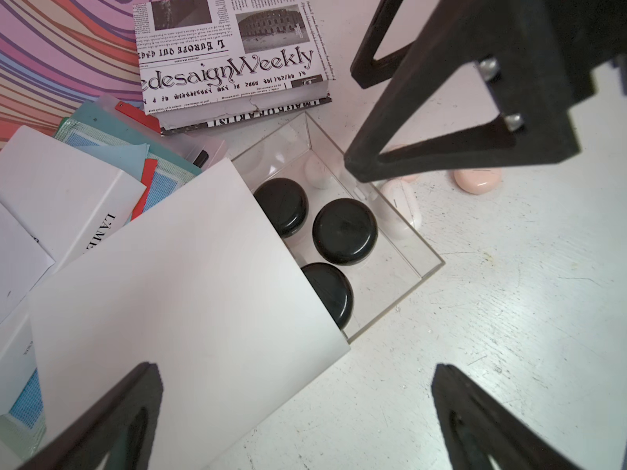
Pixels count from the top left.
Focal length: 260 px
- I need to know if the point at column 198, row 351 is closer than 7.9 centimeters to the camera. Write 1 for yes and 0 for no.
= 0
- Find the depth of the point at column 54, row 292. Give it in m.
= 0.176
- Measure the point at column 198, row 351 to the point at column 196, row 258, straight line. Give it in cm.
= 5.4
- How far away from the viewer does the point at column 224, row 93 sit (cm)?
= 33.8
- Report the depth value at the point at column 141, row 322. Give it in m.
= 0.162
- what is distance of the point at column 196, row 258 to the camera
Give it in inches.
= 6.8
